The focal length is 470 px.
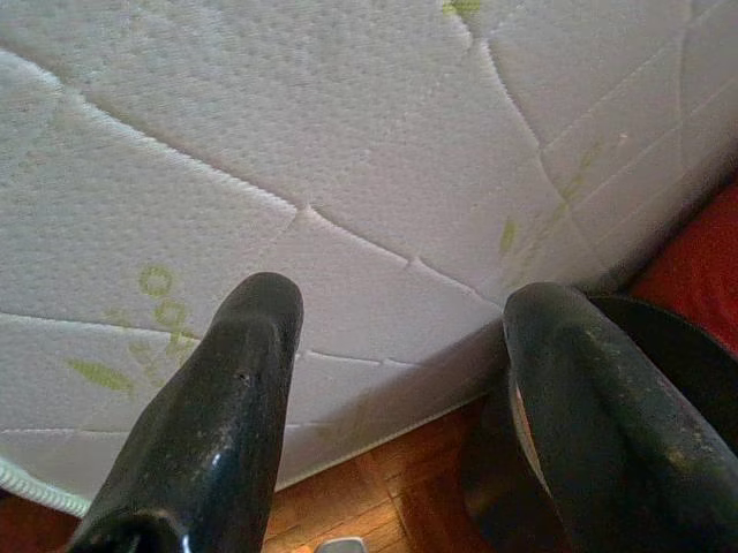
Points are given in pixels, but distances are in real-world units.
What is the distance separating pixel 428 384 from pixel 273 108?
394mm

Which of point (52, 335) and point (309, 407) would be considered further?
point (309, 407)

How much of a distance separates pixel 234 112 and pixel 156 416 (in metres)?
0.134

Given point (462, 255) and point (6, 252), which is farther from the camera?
point (462, 255)

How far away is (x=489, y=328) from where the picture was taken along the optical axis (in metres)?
0.457

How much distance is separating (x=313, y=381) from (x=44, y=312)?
8.06 inches

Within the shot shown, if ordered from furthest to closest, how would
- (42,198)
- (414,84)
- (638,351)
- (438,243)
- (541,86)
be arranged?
(438,243), (541,86), (414,84), (42,198), (638,351)

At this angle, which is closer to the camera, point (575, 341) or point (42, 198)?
point (575, 341)

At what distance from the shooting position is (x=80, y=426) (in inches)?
10.84

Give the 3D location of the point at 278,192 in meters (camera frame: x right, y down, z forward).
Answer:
(-0.040, -0.037, 0.205)

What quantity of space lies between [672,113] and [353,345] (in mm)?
270

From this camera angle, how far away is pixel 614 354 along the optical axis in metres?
0.068

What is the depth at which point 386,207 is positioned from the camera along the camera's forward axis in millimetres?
245

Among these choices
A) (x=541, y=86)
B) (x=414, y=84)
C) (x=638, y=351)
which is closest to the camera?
(x=638, y=351)

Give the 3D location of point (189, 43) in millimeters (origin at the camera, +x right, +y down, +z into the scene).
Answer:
(-57, -73, 145)

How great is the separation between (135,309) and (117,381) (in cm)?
6.3

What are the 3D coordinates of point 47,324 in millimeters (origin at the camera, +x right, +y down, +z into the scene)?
(-144, 21, 207)

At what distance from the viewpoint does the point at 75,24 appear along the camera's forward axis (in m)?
0.129

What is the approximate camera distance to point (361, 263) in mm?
273

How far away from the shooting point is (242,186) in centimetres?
19.4

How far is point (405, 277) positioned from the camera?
1.011 feet

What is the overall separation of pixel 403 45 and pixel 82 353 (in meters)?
0.206

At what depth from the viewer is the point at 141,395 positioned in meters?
0.278
